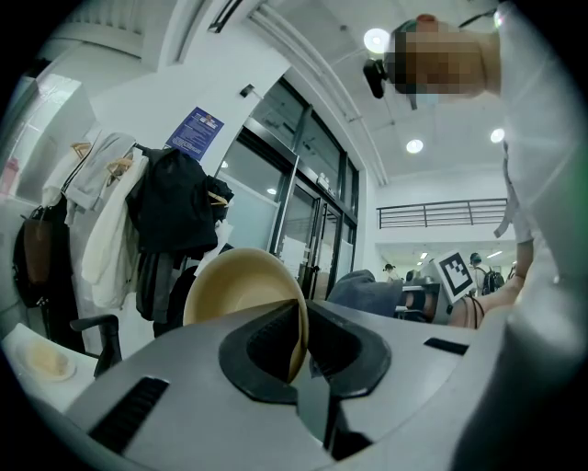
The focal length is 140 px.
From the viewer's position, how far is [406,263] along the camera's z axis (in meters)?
4.605

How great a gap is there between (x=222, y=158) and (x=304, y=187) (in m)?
1.395

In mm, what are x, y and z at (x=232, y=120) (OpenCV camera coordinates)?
(-591, -1035, 1011)

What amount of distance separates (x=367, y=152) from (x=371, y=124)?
2.691 feet

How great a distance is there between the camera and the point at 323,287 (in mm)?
2453

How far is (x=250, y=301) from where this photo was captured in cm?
12.7

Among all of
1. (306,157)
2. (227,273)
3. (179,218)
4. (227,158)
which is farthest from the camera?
(306,157)

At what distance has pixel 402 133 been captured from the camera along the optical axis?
281.8 centimetres

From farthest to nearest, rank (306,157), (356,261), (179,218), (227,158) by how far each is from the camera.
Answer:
(356,261) → (306,157) → (227,158) → (179,218)

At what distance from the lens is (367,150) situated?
352.0 cm

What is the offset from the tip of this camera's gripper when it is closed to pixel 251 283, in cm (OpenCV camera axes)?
(-5.3, -0.4, 1.8)

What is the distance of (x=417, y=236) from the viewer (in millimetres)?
3307

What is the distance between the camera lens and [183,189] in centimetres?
50.4

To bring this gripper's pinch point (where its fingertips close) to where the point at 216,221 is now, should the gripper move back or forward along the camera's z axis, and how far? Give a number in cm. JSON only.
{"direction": "forward", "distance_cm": 56.2}

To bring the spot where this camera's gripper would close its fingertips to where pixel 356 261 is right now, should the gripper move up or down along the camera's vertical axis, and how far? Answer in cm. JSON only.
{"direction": "down", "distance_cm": 67.9}

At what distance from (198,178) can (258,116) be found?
1850mm

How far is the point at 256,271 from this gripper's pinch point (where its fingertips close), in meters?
0.051

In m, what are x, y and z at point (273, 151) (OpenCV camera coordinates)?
(-0.319, -1.103, 1.708)

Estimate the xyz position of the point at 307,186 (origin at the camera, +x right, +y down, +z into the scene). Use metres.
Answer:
(0.172, -0.777, 2.243)

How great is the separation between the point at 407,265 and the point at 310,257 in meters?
4.846

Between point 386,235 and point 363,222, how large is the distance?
1.129m

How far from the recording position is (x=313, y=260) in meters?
2.236

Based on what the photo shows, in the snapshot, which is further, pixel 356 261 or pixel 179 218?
pixel 356 261

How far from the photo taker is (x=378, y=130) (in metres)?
3.044

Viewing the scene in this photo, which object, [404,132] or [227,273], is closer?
[227,273]

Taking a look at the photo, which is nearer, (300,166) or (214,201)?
(214,201)

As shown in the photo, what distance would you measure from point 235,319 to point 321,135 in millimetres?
3698
